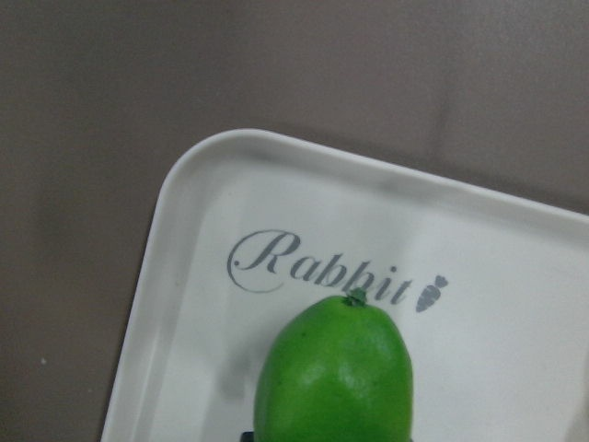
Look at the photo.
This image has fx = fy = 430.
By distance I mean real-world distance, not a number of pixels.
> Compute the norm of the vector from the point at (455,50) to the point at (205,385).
Around 6.6 inches
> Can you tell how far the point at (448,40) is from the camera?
Around 6.6 inches
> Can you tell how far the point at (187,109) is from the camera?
Around 6.7 inches
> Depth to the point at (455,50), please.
Around 6.6 inches
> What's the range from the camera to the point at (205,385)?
Around 7.0 inches
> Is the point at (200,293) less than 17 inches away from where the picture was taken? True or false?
True
